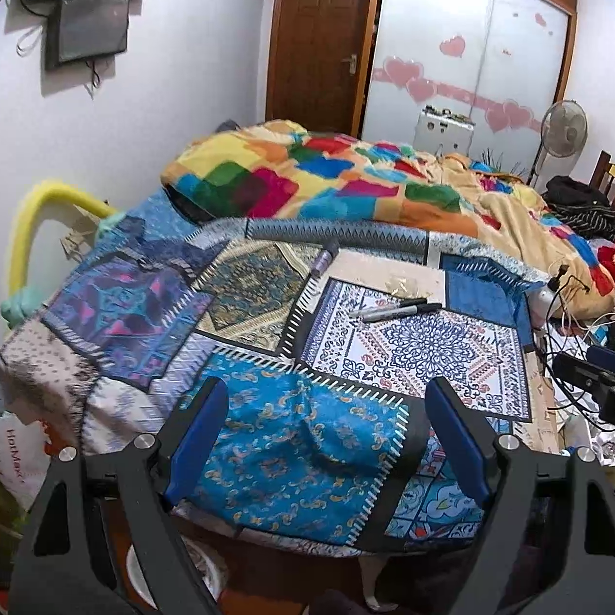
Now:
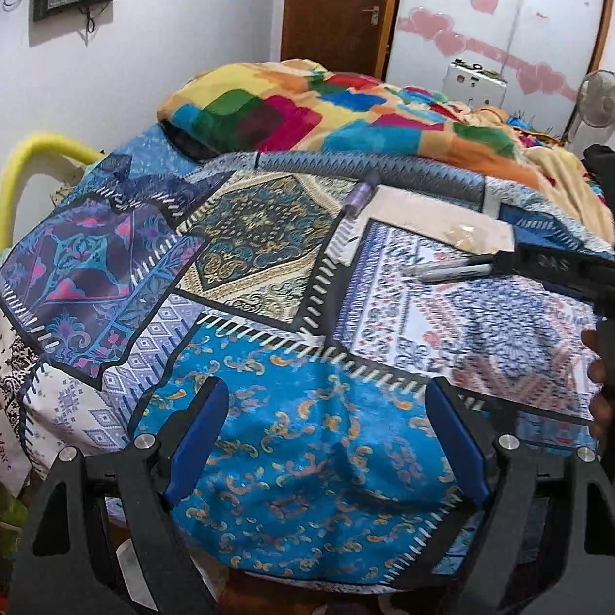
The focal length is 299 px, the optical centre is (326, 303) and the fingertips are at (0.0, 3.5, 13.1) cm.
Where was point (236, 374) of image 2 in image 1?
[239, 382]
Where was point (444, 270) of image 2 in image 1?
[381, 312]
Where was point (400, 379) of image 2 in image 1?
[343, 384]
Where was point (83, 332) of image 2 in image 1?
[131, 357]
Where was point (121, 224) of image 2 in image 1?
[153, 282]
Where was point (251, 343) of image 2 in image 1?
[249, 363]
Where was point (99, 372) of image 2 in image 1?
[148, 382]
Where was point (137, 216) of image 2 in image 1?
[164, 277]
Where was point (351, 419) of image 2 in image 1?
[311, 408]
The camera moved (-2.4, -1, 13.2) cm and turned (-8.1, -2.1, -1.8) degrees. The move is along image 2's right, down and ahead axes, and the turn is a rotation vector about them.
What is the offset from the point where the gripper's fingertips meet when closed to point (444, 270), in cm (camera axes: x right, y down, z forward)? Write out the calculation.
Same point in image 1: (381, 312)
Lens distortion: too large to triangulate
Depth by eye ≈ 27.5 cm
Right of the camera ≈ 11.5 cm
Down from the camera ≈ -3.2 cm
From the fingertips = (right, down, depth) − fingertips = (11.5, -3.2, 27.5) − (0.0, 3.5, 13.1) = (11.5, -6.7, 14.4) cm
If I closed now, would that point be between the fingertips? no
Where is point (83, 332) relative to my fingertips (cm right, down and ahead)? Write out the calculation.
Same point in image 1: (131, 357)
Lens distortion: too large to triangulate
Depth by eye ≈ 19.0 cm
Right of the camera ≈ -20.8 cm
Down from the camera ≈ 2.5 cm
From the fingertips = (right, down, depth) − fingertips = (-20.8, 2.5, 19.0) − (0.0, 3.5, 13.1) = (-20.8, -1.0, 5.9) cm
If I closed now, would that point be between the fingertips? no
